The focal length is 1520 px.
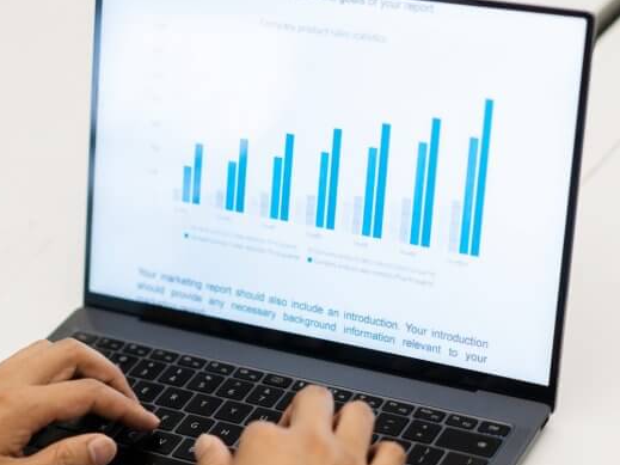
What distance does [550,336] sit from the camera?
1.05m

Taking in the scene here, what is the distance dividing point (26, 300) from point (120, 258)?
120 millimetres

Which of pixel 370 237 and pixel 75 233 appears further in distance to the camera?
pixel 75 233

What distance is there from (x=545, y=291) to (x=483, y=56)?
164 mm

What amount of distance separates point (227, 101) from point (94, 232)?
16cm

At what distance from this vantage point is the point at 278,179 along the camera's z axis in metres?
1.11

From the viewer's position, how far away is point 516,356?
3.47 ft

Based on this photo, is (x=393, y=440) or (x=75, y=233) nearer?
(x=393, y=440)

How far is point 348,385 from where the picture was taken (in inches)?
43.0

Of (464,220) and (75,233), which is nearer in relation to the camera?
(464,220)

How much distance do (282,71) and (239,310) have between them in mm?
184

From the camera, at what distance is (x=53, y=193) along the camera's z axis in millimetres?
1427

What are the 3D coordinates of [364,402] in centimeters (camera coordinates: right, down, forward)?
(4, 12, 105)

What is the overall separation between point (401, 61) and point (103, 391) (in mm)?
309

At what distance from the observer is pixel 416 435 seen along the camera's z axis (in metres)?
1.02

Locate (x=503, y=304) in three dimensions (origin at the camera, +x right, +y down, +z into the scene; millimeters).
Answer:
(133, 49, 1055)

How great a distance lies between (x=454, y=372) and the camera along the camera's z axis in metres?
1.08

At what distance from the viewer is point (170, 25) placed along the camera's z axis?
3.72ft

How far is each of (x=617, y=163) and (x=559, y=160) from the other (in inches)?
16.2

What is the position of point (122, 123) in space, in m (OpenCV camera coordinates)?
(-0.14, -0.08, 1.16)

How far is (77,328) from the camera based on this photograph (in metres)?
1.19
